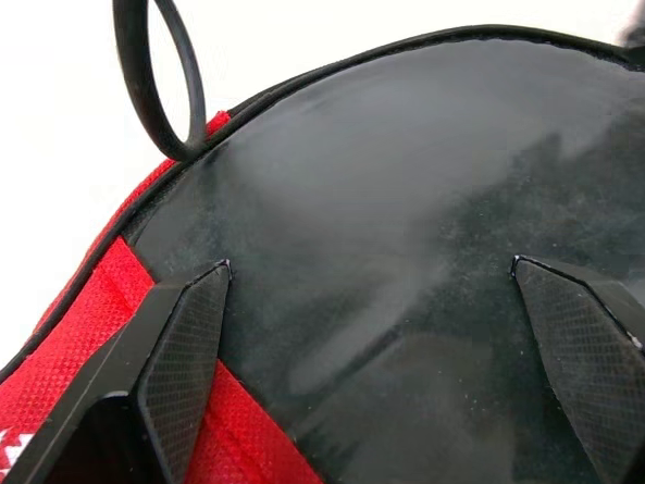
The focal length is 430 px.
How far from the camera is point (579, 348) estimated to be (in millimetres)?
76

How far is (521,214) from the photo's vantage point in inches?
4.39

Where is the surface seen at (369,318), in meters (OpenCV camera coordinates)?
(0.011, 0.018, 0.100)

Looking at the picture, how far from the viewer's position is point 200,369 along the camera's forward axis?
0.269 ft

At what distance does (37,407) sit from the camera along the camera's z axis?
0.090 metres

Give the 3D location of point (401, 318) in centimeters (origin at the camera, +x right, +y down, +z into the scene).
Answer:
(1.8, 1.8, 10.0)

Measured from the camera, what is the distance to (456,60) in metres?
0.147

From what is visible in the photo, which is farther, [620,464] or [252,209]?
[252,209]

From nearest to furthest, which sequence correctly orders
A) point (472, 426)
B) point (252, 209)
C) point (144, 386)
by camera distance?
point (144, 386) < point (472, 426) < point (252, 209)

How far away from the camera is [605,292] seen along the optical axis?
2.92 inches

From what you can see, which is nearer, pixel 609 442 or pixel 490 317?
pixel 609 442

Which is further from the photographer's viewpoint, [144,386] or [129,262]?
[129,262]

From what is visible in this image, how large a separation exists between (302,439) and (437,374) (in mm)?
31

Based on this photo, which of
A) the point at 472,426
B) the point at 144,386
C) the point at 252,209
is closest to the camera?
the point at 144,386

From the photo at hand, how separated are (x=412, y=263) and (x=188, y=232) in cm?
6.0

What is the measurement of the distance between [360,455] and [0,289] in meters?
0.127

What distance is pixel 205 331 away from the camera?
86mm

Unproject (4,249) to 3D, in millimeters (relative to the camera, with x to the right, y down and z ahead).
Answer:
(-110, 3, 149)

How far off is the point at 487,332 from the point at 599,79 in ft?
0.305

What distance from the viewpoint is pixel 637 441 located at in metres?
0.062

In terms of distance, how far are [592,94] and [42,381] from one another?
0.166 m

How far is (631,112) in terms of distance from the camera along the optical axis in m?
0.124

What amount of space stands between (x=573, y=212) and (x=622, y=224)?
0.012 m
